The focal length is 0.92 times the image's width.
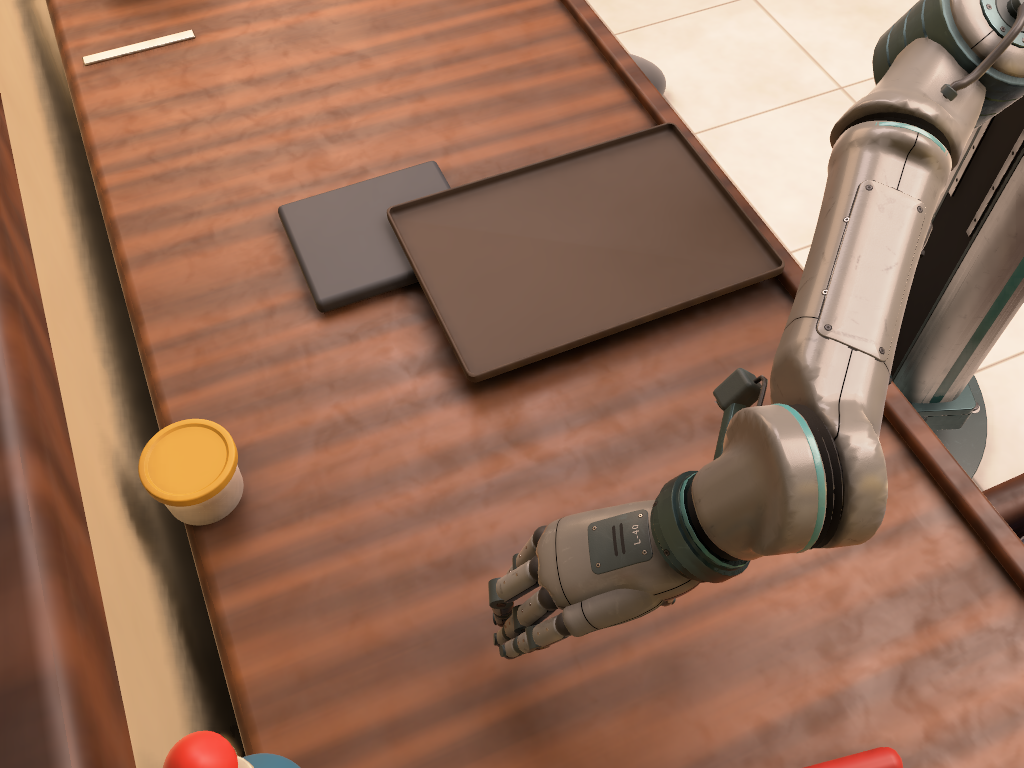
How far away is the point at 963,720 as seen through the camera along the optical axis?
67.5 cm

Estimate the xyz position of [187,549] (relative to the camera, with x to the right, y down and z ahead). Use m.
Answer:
(-0.325, 0.166, 0.951)

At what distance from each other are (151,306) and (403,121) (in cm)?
34.0

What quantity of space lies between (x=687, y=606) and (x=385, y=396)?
1.023 feet

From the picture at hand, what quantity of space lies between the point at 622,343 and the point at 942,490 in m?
0.29

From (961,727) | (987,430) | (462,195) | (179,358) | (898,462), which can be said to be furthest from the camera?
(987,430)

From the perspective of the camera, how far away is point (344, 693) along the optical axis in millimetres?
688

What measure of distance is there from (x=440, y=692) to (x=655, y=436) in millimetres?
278

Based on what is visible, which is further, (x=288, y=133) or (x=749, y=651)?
(x=288, y=133)

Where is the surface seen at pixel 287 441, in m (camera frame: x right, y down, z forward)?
(-0.191, 0.049, 0.808)

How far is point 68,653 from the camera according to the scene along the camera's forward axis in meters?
0.26

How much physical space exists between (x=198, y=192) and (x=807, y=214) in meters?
1.43

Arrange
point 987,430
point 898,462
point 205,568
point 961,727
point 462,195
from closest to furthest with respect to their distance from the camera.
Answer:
point 961,727 → point 205,568 → point 898,462 → point 462,195 → point 987,430

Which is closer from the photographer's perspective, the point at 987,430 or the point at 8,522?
the point at 8,522

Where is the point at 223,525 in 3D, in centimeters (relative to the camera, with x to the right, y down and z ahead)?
(-23.2, 11.4, 76.4)

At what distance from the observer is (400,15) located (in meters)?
1.15

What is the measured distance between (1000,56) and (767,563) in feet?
1.28

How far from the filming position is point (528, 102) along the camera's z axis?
1055 mm

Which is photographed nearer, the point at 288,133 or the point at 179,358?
the point at 179,358

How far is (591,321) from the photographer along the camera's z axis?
2.807 feet

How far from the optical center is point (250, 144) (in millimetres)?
1018

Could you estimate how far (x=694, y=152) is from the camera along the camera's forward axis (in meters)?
0.97

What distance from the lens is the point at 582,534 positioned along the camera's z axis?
587 millimetres
